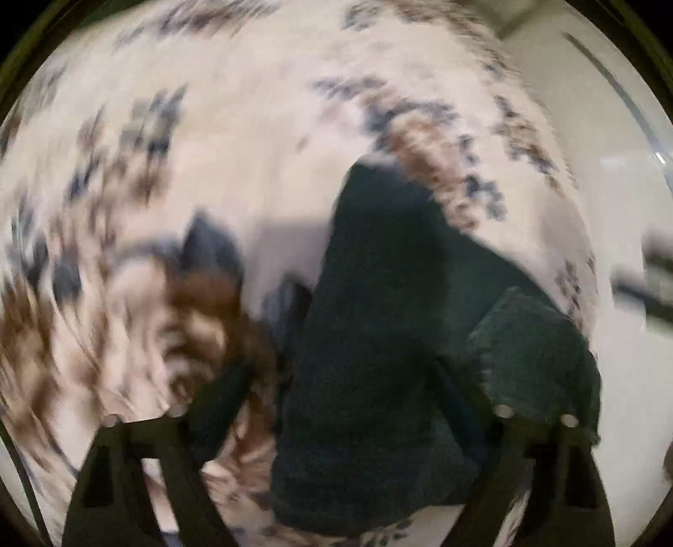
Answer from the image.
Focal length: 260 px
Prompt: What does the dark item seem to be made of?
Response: Woven fabric, possibly denim

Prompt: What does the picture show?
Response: A gripper is positioned over a dark folded garment lying on a floral cloth.

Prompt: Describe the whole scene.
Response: A dark, folded piece of fabric with what looks like a patch pocket lies on a pale cloth printed with brown and blue-grey flowers. Two dark gripper fingers reach in from the bottom edge. A smooth, pale surface is visible on the right.

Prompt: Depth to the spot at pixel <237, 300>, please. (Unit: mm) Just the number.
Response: 143

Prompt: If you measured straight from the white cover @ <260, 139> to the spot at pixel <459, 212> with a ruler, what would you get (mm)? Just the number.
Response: 179

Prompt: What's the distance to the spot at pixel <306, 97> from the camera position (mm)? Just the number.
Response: 183

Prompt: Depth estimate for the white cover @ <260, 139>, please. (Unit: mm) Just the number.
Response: 164

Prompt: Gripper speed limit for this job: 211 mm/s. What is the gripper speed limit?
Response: 211 mm/s

